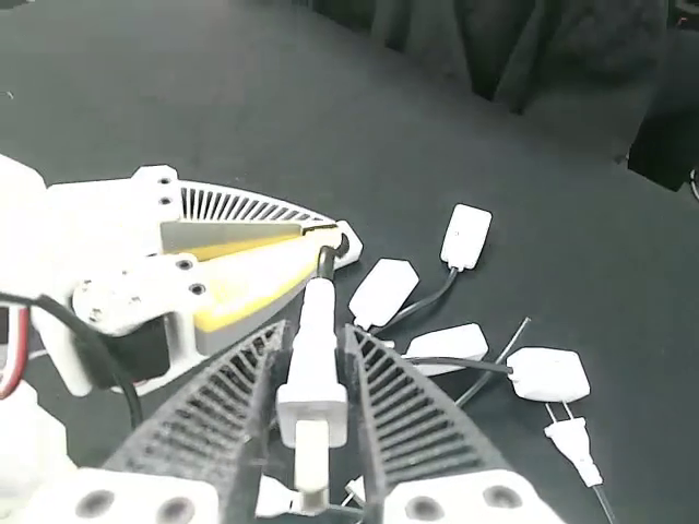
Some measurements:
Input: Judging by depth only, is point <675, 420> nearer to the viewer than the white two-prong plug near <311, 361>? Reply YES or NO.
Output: NO
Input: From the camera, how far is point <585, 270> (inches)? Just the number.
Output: 15.1
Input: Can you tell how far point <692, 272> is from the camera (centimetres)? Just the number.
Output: 38.6
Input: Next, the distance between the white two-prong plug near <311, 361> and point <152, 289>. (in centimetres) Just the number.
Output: 6.4
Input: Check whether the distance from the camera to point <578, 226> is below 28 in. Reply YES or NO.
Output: YES
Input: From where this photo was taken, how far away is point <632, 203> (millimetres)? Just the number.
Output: 423
